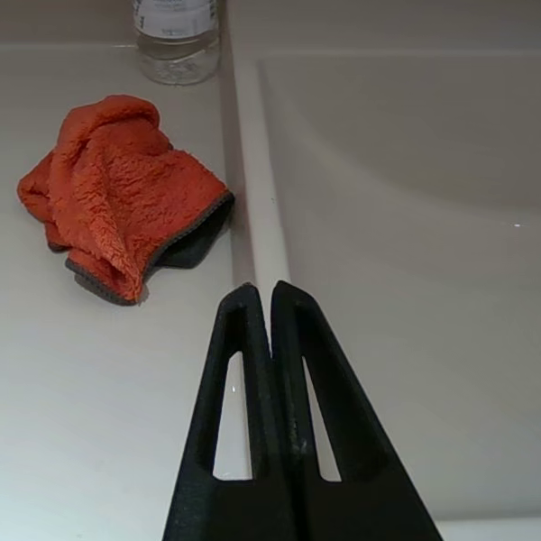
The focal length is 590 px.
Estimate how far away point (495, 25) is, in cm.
42.4
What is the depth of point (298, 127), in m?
0.428
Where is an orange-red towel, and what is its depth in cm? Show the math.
Location: (130, 205)
Edge pixels: (59, 130), (182, 267)
Size in pixels = sqrt((182 - 59)**2 + (267 - 130)**2) = 184 px
True size ~ 10.1 cm
Distance from the camera = focal length * true size / size in pixels = 590 * 10.1 / 184 = 32.4 cm
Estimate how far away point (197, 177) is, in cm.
34.3
